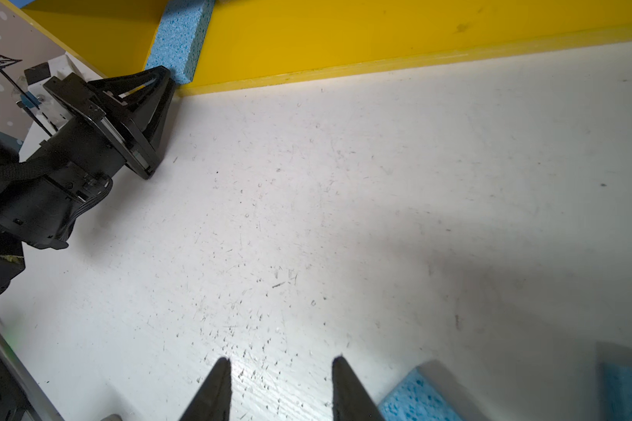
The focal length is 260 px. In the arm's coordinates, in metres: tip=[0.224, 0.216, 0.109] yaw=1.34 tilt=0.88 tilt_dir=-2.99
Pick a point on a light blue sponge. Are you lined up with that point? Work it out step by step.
Light blue sponge: pixel (185, 21)
Spot straight below the gripper: (337, 342)
Gap right in the image ≈ -0.150 m
Gap up in the image ≈ 0.333 m
Image right, in the arm's axes = (cos(yaw), sin(yaw)) = (cos(1.34), sin(1.34)) = (0.229, 0.973)
Image up, in the arm's axes = (-sin(yaw), cos(yaw)) = (-0.973, 0.229)
Move = gap right × image right + gap up × image up = -0.150 × (0.229, 0.973) + 0.333 × (-0.973, 0.229) = (-0.358, -0.070) m
New position = tip + move = (0.224, 0.216) + (-0.358, -0.070) = (-0.134, 0.146) m
Distance to move = √((-0.358)² + (-0.070)²) = 0.365 m
Lined up (within 0.02 m)? 0.365 ≥ 0.02, so no
